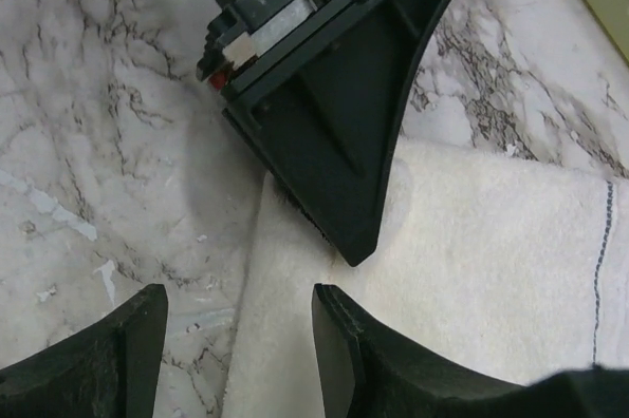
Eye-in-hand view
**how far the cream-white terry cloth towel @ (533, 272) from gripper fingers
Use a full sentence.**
The separation between the fingertips and the cream-white terry cloth towel @ (533, 272) measures 155mm.

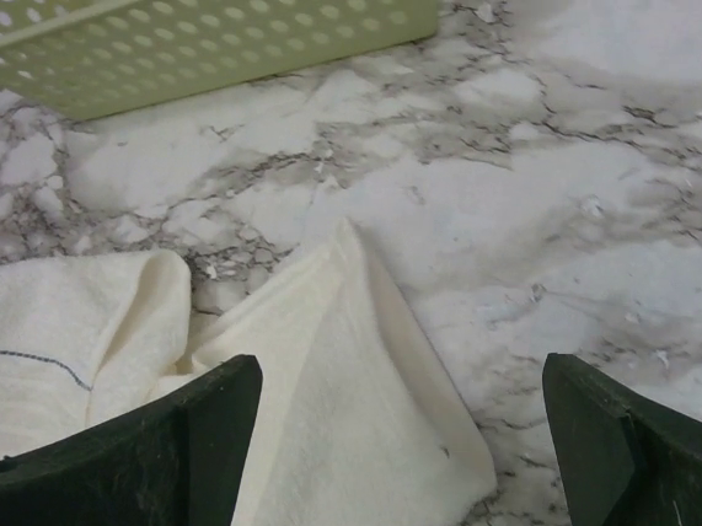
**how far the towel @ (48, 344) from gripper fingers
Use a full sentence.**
The separation between the fingertips and the towel @ (48, 344) measures 252mm.

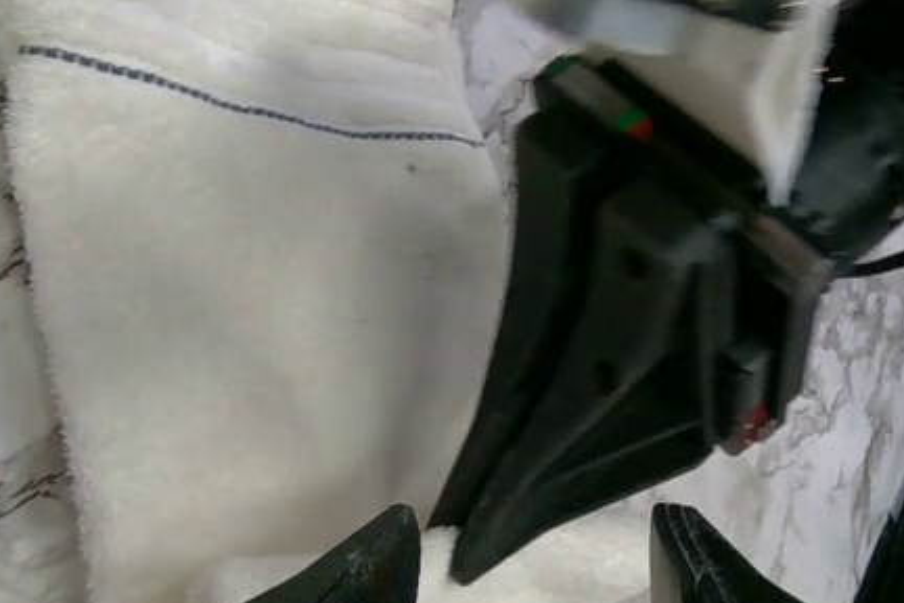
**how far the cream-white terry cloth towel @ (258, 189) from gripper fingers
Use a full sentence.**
The separation between the fingertips and the cream-white terry cloth towel @ (258, 189) measures 162mm.

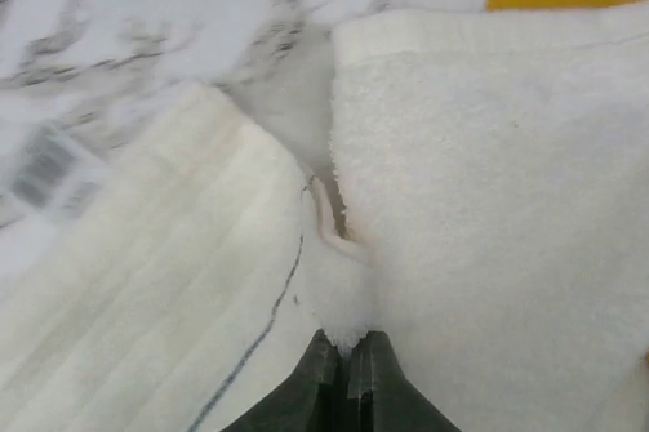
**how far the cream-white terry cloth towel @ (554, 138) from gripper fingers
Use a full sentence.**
The separation between the fingertips and the cream-white terry cloth towel @ (554, 138) measures 94mm.

